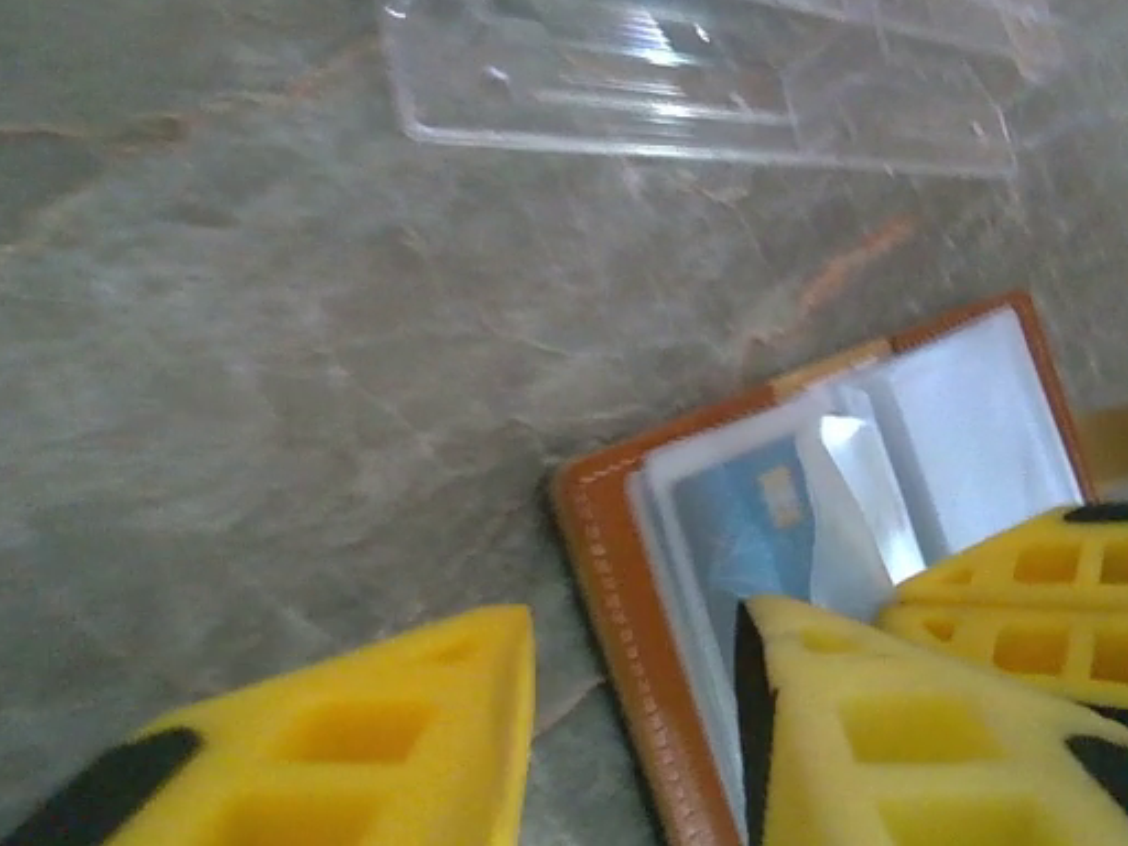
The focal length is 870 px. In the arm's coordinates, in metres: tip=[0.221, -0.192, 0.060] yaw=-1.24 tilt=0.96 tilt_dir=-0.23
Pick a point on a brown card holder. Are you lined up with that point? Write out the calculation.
Brown card holder: pixel (615, 569)
Spot straight below the gripper: (437, 634)
Offset right in the image ≈ 0.029 m
Offset up in the image ≈ 0.009 m
Image right, in the arm's axes = (cos(yaw), sin(yaw)) = (cos(-1.24), sin(-1.24)) = (0.325, -0.946)
Image up, in the arm's axes = (-sin(yaw), cos(yaw)) = (0.946, 0.325)
Move = offset right * image right + offset up * image up = 0.029 * (0.325, -0.946) + 0.009 * (0.946, 0.325) = (0.018, -0.025) m
Target = tip + move = (0.221, -0.192) + (0.018, -0.025) = (0.239, -0.217) m
Length of the move = sqrt(0.018^2 + (-0.025)^2) = 0.031 m
Lined up (within 0.02 m)? 0.031 >= 0.02, so no
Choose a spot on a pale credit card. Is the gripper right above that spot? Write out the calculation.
Pale credit card: pixel (763, 532)
Spot straight below the gripper: (437, 634)
Offset right in the image ≈ 0.062 m
Offset up in the image ≈ 0.017 m
Image right, in the arm's axes = (cos(yaw), sin(yaw)) = (cos(-1.24), sin(-1.24)) = (0.325, -0.946)
Image up, in the arm's axes = (-sin(yaw), cos(yaw)) = (0.946, 0.325)
Move = offset right * image right + offset up * image up = 0.062 * (0.325, -0.946) + 0.017 * (0.946, 0.325) = (0.036, -0.053) m
Target = tip + move = (0.221, -0.192) + (0.036, -0.053) = (0.257, -0.245) m
Length of the move = sqrt(0.036^2 + (-0.053)^2) = 0.064 m
Lined up (within 0.02 m)? 0.064 >= 0.02, so no
